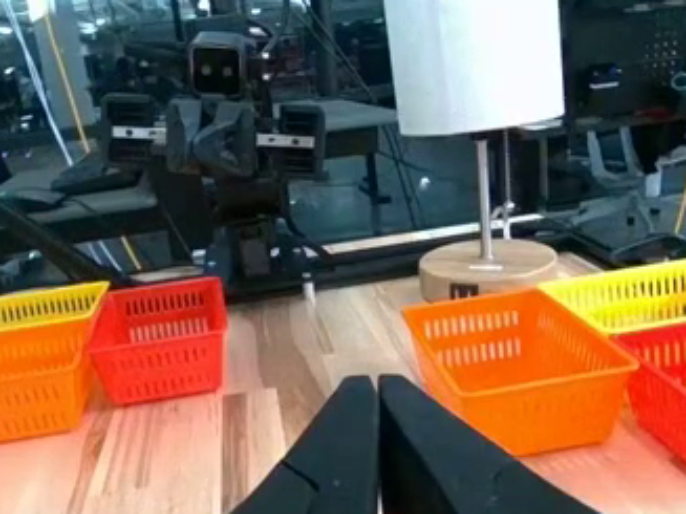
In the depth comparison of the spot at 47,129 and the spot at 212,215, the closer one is the spot at 212,215.
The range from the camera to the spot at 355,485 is 69 mm.
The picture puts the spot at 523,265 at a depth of 674 mm.
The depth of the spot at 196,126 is 558 mm.
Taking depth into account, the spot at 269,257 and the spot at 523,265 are 273 mm apart.
